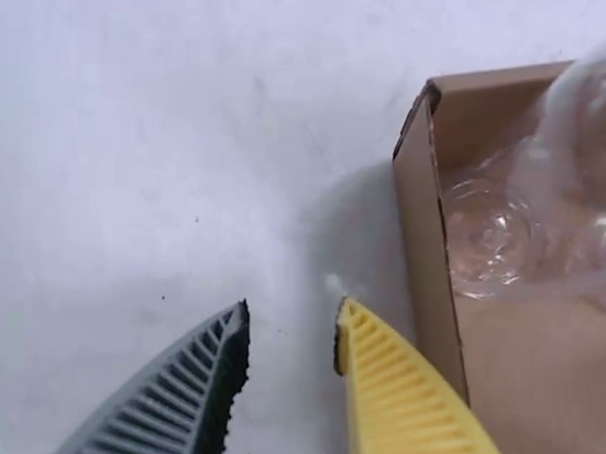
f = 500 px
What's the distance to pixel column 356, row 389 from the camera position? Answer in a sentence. The depth is 98 mm.
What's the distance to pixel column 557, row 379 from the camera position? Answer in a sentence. The depth is 147 mm.
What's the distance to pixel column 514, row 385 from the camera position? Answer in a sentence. The depth is 146 mm.
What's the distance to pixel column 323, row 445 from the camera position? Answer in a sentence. The depth is 144 mm.
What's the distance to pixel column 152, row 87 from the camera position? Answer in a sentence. The depth is 159 mm.
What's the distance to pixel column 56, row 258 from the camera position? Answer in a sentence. The depth is 148 mm.
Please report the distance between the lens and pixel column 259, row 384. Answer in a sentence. It's 146 mm away.
